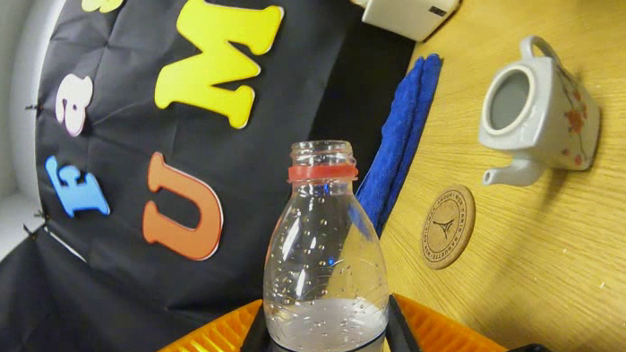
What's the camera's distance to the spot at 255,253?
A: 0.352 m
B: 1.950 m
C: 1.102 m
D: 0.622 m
D
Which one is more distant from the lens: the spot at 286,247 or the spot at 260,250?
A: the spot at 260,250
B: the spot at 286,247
A
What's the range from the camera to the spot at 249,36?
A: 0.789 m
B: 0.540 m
B
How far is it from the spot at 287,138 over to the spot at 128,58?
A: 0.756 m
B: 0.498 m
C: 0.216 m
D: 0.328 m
B
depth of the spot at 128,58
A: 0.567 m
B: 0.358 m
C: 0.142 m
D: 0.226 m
A
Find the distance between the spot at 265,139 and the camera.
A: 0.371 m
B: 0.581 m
B
